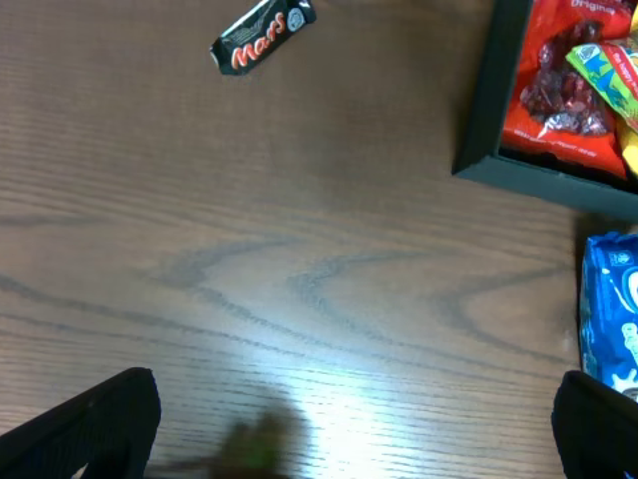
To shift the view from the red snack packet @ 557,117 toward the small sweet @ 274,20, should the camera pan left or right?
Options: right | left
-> left
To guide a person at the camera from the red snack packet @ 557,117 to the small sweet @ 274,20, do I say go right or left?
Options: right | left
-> left
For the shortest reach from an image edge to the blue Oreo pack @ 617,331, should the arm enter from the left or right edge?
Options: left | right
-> right
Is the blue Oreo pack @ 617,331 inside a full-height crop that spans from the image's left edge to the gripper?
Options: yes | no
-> no
